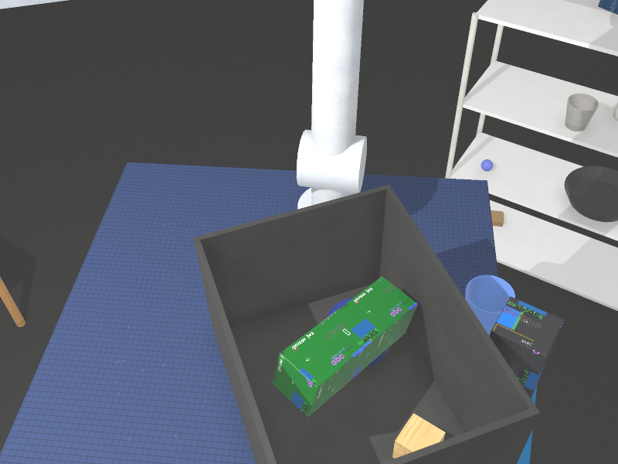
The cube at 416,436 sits 91.0 centimetres from the camera.
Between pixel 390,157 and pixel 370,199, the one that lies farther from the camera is pixel 390,157.
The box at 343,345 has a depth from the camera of 90.4 centimetres.
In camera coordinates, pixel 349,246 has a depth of 106.4 centimetres.
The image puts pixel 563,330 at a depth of 221.0 centimetres.
